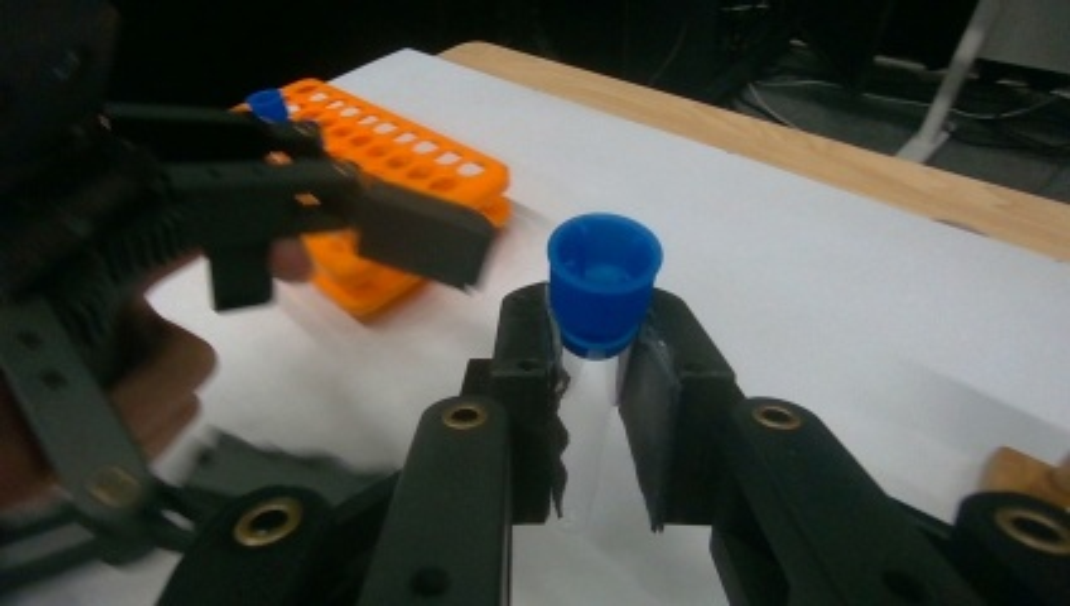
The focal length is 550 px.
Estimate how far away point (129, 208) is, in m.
0.122
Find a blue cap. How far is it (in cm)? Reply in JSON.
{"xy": [604, 251], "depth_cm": 7.5}
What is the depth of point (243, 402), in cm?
28.0
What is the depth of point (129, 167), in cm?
12.3
